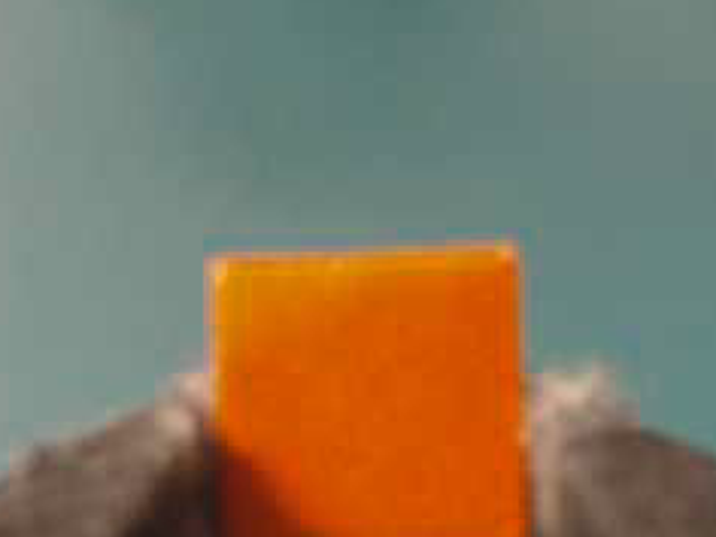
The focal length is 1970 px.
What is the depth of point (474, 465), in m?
0.15
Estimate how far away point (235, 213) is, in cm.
36.0
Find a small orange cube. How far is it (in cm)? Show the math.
Location: (368, 368)
Edge pixels: (217, 412), (520, 400)
Span in pixels = √((520 - 217)² + (412 - 400)²) = 303 px
Real span ≈ 2.4 cm
Depth = focal length · real span / span in pixels = 1970 · 2.4 / 303 = 15.6 cm
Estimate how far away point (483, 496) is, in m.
0.15
